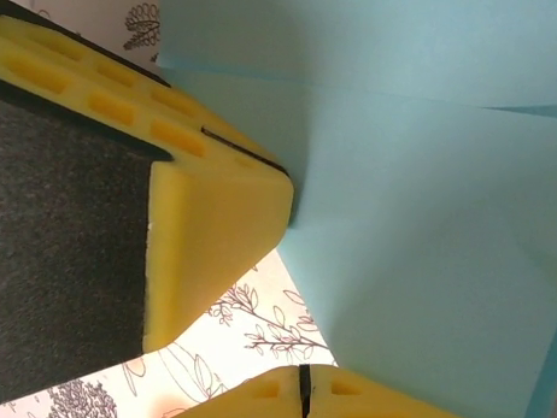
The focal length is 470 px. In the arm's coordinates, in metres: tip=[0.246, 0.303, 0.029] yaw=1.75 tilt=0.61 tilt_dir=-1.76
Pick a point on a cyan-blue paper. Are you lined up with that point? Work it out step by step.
Cyan-blue paper: pixel (404, 58)
Where the gripper would land if it went straight down: (344, 350)
Gap right in the image: about 0.012 m
Gap up in the image: about 0.063 m
Image right, in the arm's axes = (cos(yaw), sin(yaw)) = (cos(1.75), sin(1.75)) = (-0.178, 0.984)
Image up, in the arm's axes = (-sin(yaw), cos(yaw)) = (-0.984, -0.178)
Move = gap right * image right + gap up * image up = 0.012 * (-0.178, 0.984) + 0.063 * (-0.984, -0.178) = (-0.064, 0.001) m
New position = tip + move = (0.246, 0.303) + (-0.064, 0.001) = (0.182, 0.304) m
Distance to move = sqrt((-0.064)^2 + 0.001^2) = 0.064 m
Lined up (within 0.02 m)? 0.064 >= 0.02, so no
